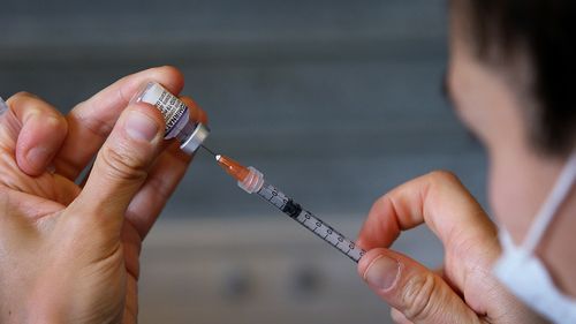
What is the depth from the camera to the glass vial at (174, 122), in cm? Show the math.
Edges: (145, 88), (199, 147)
True size across the line of sight ≈ 3.3 cm
Size in the image = √((199 − 145)² + (147 − 88)²) = 80 px
Focal length ≈ 1660 px
Depth = focal length × true size ÷ size in the image = 1660 × 3.3 ÷ 80 = 68.5 cm
